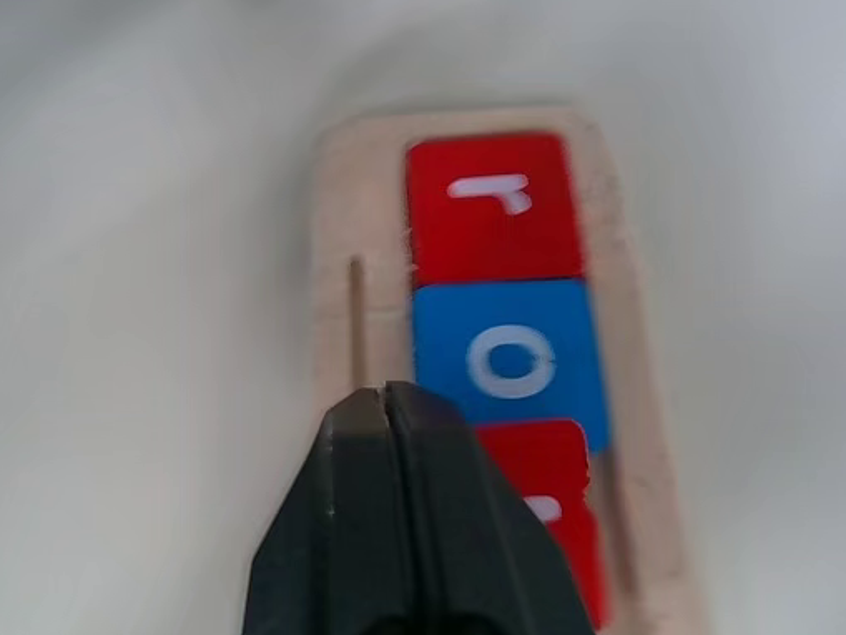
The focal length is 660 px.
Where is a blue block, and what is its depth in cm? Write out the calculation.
Pixel: (509, 349)
Edge pixels: (415, 371), (598, 364)
Span in pixels = √((598 − 415)² + (371 − 364)²) = 183 px
Actual span ≈ 3.1 cm
Distance from the camera = focal length × actual span ÷ span in pixels = 660 × 3.1 ÷ 183 = 11.2 cm
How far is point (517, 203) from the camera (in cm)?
12.0
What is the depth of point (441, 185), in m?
0.12
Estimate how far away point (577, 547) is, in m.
0.09
